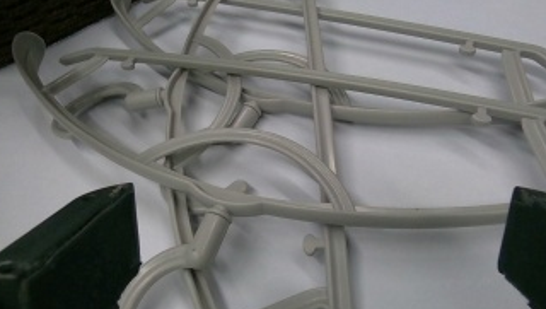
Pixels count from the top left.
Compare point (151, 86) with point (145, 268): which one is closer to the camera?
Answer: point (145, 268)
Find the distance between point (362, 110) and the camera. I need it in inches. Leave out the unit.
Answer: 9.1
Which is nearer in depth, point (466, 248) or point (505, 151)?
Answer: point (466, 248)
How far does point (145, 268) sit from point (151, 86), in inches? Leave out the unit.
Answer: 6.5
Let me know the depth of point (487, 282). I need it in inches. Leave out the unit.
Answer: 6.5
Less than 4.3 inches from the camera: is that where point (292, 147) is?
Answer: No
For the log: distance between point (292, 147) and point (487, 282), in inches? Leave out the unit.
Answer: 4.6
